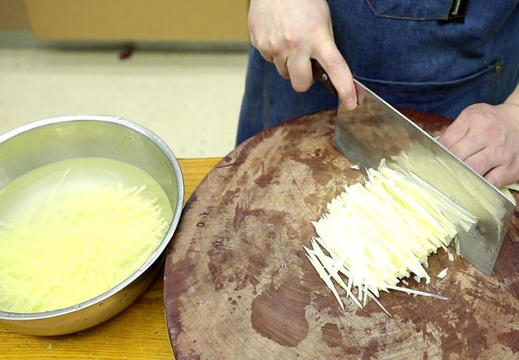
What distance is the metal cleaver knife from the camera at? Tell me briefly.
Somewhere near 85.3 cm.

